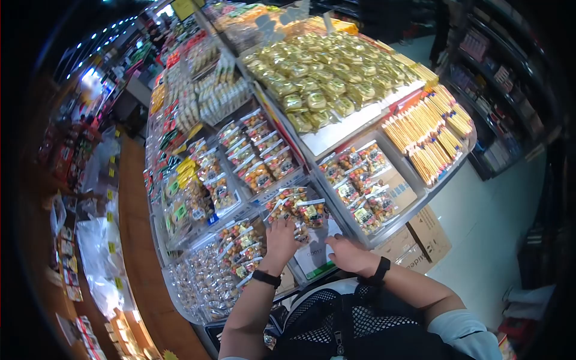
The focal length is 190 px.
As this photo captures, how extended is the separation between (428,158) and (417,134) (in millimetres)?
94

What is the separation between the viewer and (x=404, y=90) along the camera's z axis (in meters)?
0.527

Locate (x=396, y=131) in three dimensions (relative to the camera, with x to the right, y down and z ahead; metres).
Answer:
(0.339, -0.168, 0.547)

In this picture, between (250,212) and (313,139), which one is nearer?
(313,139)

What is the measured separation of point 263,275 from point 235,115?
530 millimetres

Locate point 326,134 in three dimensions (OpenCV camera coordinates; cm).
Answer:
(9.0, -14.1, 53.7)

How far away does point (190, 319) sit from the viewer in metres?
0.500

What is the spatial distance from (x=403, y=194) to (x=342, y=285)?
35.9cm

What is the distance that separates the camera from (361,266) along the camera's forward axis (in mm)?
343

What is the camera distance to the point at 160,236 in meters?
0.666

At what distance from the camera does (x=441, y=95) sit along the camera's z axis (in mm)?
546

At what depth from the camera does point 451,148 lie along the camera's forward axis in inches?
19.37

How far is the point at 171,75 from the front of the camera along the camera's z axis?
757 mm

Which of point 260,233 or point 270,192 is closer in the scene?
point 270,192

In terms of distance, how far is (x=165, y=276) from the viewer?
0.583 m

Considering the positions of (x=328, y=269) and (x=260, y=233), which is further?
(x=260, y=233)

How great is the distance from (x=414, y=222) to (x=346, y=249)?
750 mm

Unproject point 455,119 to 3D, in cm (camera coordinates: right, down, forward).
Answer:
(63.3, -24.8, 49.9)

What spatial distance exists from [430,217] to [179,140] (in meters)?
1.314

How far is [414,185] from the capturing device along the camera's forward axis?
53.4cm

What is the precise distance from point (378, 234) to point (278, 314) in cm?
48.7
